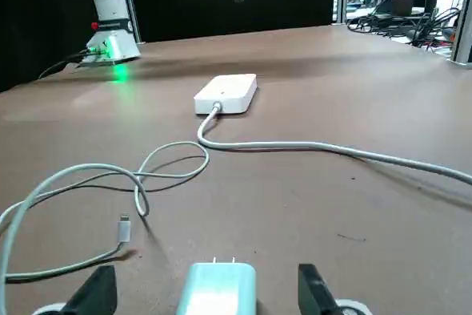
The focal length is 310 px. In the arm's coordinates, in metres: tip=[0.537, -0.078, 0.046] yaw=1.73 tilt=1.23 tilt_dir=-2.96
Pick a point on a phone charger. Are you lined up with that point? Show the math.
Phone charger: at (215, 306)
Where the gripper would land, going straight down: (214, 297)
Offset right in the image ≈ 0.001 m
Offset up in the image ≈ -0.006 m
Image right, in the arm's axes = (cos(yaw), sin(yaw)) = (cos(1.73), sin(1.73)) = (-0.159, 0.987)
Image up, in the arm's axes = (-sin(yaw), cos(yaw)) = (-0.987, -0.159)
Move = offset right × image right + offset up × image up = 0.001 × (-0.159, 0.987) + (-0.006) × (-0.987, -0.159) = (0.006, 0.002) m
New position = tip + move = (0.537, -0.078) + (0.006, 0.002) = (0.543, -0.076) m
Distance to move = √(0.006² + 0.002²) = 0.006 m
Lined up (within 0.02 m)? 0.006 < 0.02, so yes
